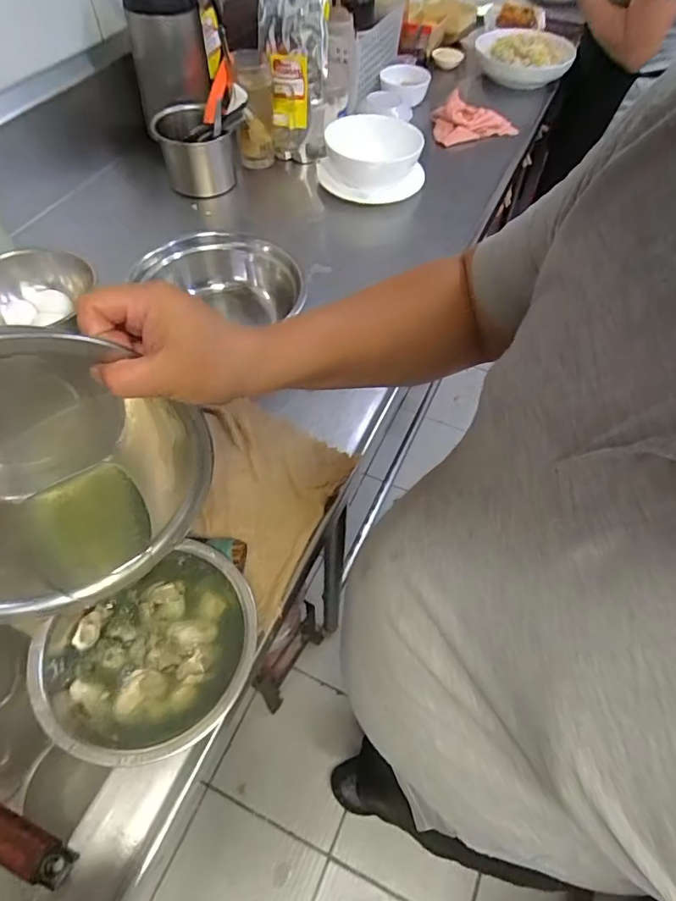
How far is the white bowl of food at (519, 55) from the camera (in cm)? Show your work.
Edges: (475, 54), (576, 54)
True size ~ 23.4 cm
Apparent size = 576 - 475 = 101 px
Focal length ~ 510 px
Depth = focal length * true size / apparent size = 510 * 23.4 / 101 = 118.2 cm
